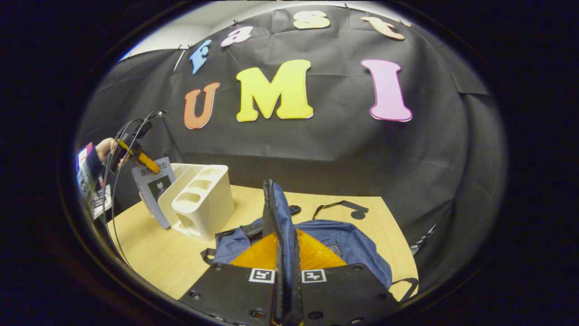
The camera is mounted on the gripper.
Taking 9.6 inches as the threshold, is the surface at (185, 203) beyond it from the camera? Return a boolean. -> True
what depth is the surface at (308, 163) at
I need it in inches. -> 22.6 inches, roughly.
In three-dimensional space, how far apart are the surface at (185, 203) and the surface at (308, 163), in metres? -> The distance is about 0.460 metres.
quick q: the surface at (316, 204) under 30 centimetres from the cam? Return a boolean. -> False
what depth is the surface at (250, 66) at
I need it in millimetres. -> Roughly 504 millimetres.
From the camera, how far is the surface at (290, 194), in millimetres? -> That's 647 millimetres.
